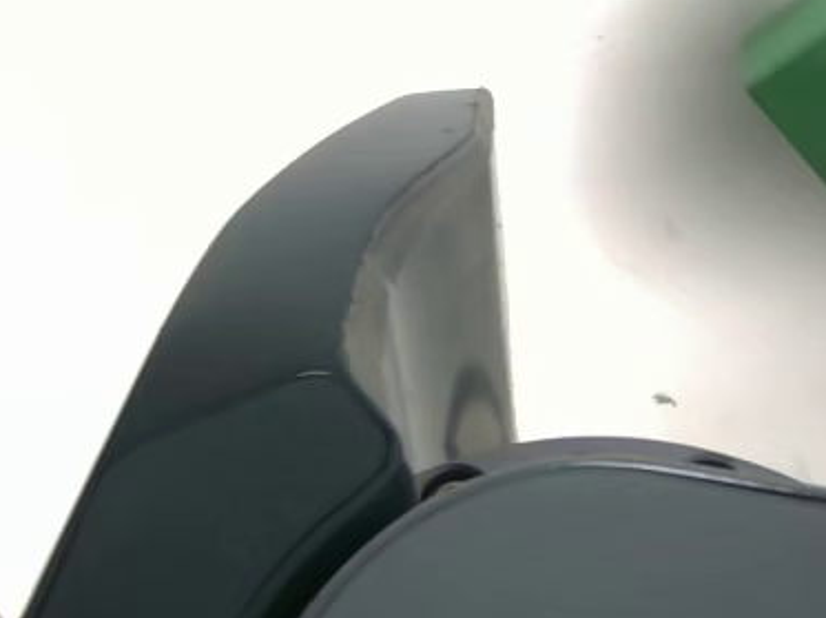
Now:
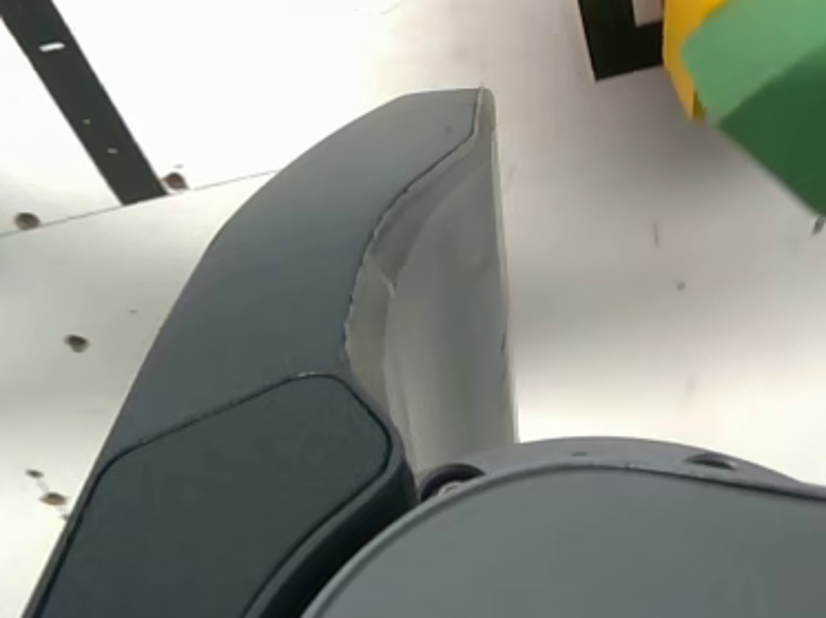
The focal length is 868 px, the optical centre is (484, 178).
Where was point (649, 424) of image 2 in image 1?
out of view
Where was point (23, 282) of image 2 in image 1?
out of view
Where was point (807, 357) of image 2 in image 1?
out of view
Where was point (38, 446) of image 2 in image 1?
out of view
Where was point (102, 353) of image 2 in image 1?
out of view
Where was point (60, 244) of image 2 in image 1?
out of view
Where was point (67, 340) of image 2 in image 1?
out of view
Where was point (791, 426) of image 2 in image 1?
out of view
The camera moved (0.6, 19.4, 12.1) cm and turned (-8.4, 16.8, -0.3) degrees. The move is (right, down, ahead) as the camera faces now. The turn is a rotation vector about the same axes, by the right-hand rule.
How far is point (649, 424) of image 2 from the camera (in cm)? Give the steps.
Match in image 1: out of view, so can't triangulate
Estimated depth ≈ 41.9 cm
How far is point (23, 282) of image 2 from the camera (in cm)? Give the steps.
Match in image 1: out of view, so can't triangulate
Estimated depth ≈ 35.7 cm
